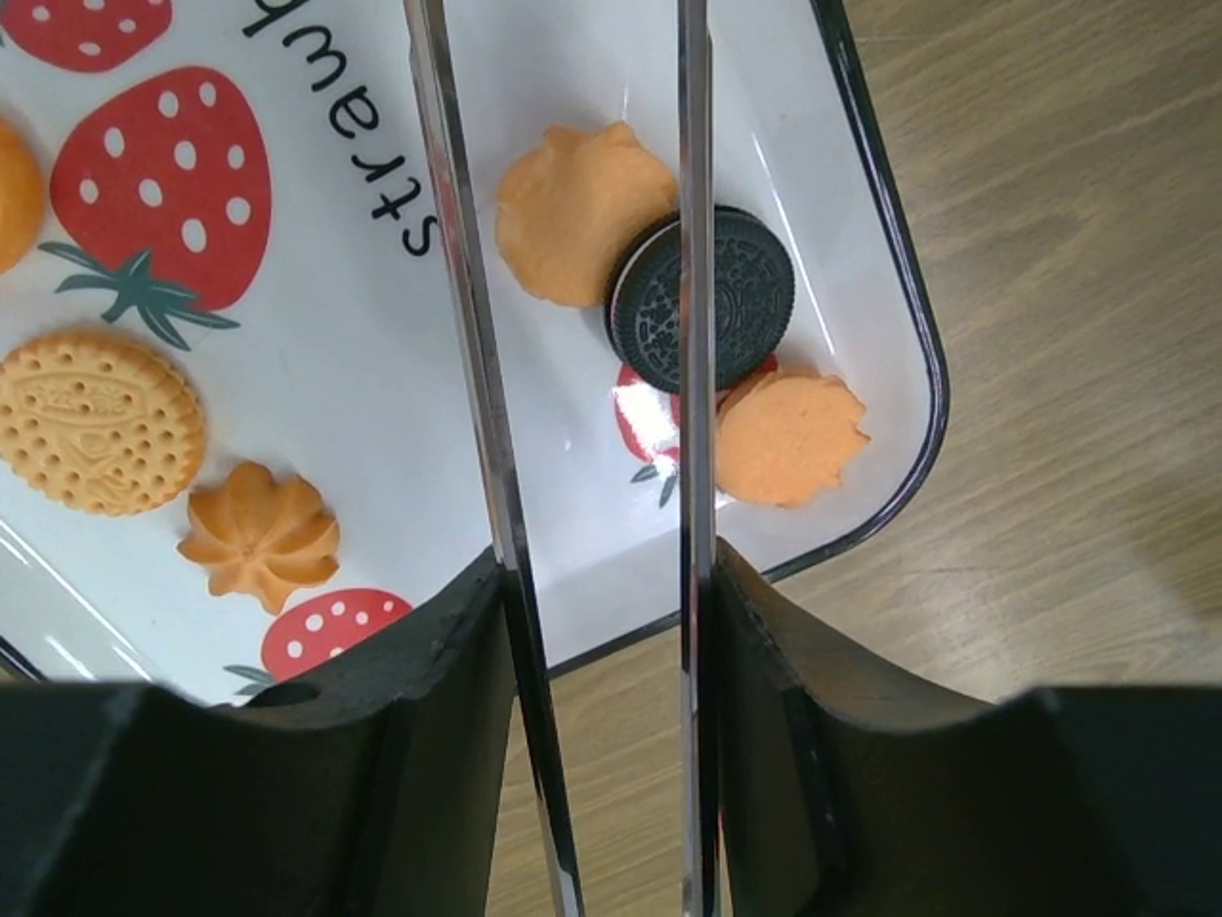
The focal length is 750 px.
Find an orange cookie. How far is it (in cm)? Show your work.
Position in the image: (583, 191)
Edge pixels: (518, 282), (634, 134)
Span in the image = √((634 − 518)² + (282 − 134)²) = 188 px
Actual span ≈ 4.0 cm
Distance from the camera = focal length × actual span ÷ span in the image = 750 × 4.0 ÷ 188 = 16.0 cm
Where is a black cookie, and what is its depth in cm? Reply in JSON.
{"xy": [753, 268], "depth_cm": 17.1}
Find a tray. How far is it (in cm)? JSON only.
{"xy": [333, 383], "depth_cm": 19.4}
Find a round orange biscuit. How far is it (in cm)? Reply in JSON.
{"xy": [100, 419], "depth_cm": 18.0}
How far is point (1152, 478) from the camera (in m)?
0.24
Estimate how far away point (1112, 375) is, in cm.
21.8
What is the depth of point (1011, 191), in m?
0.19
